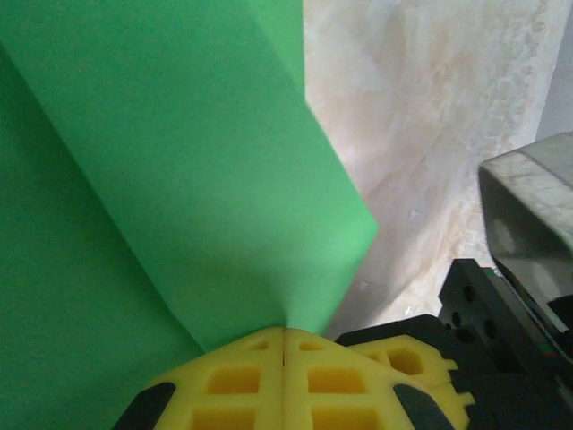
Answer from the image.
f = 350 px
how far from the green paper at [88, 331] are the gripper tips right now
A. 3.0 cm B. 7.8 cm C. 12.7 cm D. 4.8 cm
D. 4.8 cm
